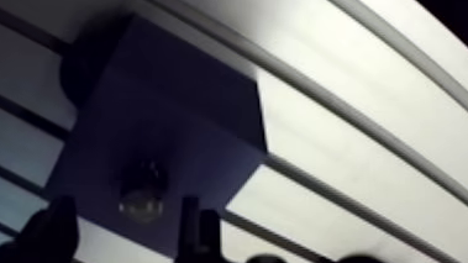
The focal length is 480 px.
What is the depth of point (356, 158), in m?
0.28
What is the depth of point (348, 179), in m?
0.28
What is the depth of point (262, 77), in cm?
24.8
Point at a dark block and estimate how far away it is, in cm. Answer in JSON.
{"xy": [169, 110], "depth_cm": 18.2}
